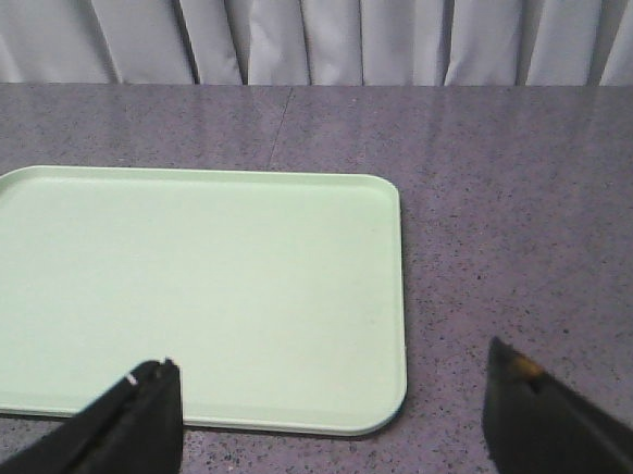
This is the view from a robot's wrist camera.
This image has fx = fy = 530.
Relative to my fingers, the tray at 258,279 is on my left.
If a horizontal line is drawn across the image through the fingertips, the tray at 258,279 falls above it.
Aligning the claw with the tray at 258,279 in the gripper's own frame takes 2.0 in left and 3.7 in down.
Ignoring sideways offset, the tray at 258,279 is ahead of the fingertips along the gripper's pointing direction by 10.7 in.
